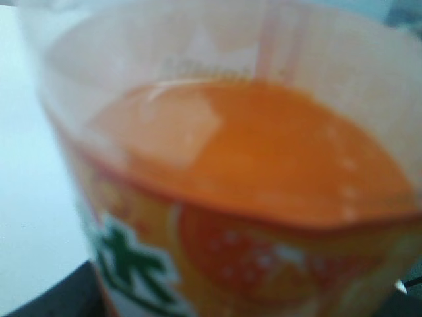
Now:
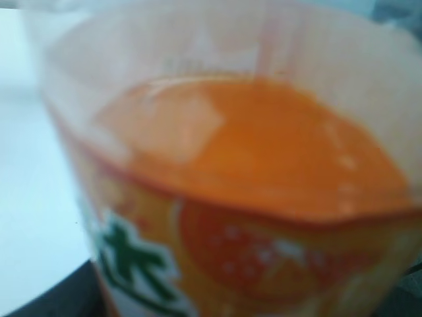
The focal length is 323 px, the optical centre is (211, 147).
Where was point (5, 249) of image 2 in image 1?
[20, 243]
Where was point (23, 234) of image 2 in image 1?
[37, 228]
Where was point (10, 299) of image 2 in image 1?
[24, 293]
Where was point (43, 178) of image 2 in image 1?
[57, 174]
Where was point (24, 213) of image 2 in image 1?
[38, 208]
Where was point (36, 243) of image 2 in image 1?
[50, 238]
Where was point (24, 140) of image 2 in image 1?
[39, 135]
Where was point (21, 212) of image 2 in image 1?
[36, 206]
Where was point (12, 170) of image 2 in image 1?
[27, 164]
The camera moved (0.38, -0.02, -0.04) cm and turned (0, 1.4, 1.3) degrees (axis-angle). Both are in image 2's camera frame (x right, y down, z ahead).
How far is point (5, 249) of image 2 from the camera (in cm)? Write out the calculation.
Match in image 1: (20, 243)
Lens distortion: small
Without the rotation = (20, 243) rotated by (0, -1.4, -1.3) degrees = (11, 249)
Parallax in x = 11 − 5 = 6 px, too small to triangulate
Depth ≈ 18.8 cm
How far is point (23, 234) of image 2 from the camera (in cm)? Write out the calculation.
Match in image 1: (37, 228)
Lens distortion: small
Without the rotation = (37, 228) rotated by (0, -1.4, -1.3) degrees = (29, 233)
Parallax in x = 29 − 23 = 6 px, too small to triangulate
Depth ≈ 19.7 cm
